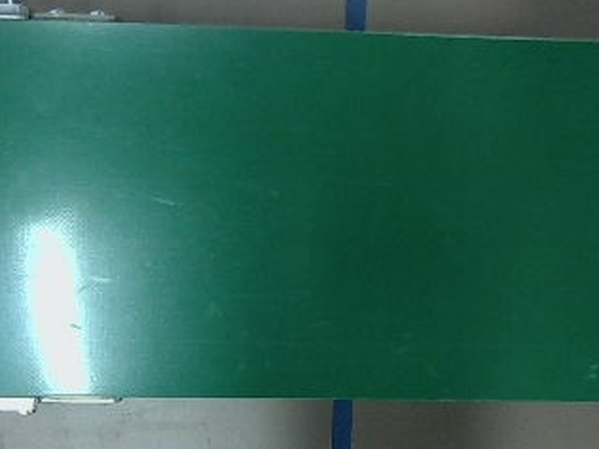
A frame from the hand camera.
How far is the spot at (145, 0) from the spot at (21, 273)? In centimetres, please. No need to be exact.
approx. 14 cm
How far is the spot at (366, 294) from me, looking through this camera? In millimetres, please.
approx. 364 mm
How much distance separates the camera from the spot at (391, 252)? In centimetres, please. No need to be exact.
approx. 36 cm
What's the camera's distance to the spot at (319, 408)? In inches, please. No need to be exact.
approx. 17 in
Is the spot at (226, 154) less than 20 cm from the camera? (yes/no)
no
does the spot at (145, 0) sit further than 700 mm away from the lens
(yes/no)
no
